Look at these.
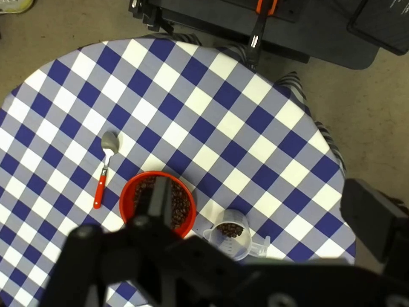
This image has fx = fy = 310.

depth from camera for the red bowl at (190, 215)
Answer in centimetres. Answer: Roughly 65.6 cm
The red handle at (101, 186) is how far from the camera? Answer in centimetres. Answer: Roughly 69.4 cm
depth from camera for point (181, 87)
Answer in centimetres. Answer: Roughly 63.0 cm
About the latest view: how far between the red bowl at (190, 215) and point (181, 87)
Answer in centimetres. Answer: Roughly 26.6 cm
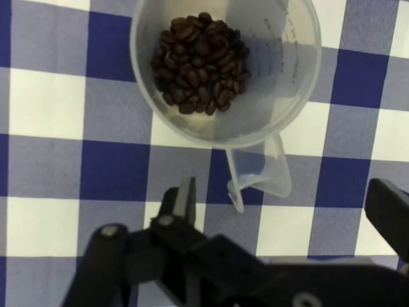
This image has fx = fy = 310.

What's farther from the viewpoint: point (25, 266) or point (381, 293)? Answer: Point (25, 266)
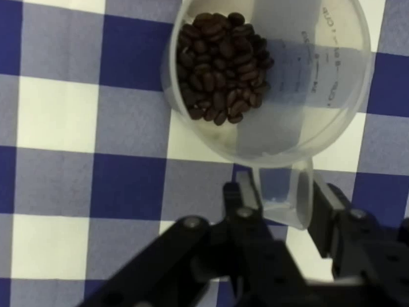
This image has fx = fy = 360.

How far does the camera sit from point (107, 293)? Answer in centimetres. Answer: Roughly 9.1 cm
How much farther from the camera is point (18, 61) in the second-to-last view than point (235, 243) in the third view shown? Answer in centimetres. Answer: 8.7 cm
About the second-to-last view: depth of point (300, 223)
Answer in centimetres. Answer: Roughly 24.4 cm
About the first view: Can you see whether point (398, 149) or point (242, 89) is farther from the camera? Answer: Point (398, 149)
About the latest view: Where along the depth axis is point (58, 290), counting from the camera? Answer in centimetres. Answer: Roughly 23.0 cm
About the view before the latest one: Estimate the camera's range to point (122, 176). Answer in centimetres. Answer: Roughly 21.9 cm
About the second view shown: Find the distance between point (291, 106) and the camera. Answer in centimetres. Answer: Roughly 14.3 cm
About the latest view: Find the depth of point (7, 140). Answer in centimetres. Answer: Roughly 21.3 cm
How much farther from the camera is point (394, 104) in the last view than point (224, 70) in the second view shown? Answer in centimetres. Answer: 3.9 cm
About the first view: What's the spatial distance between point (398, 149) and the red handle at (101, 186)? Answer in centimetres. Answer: Roughly 125.1 cm
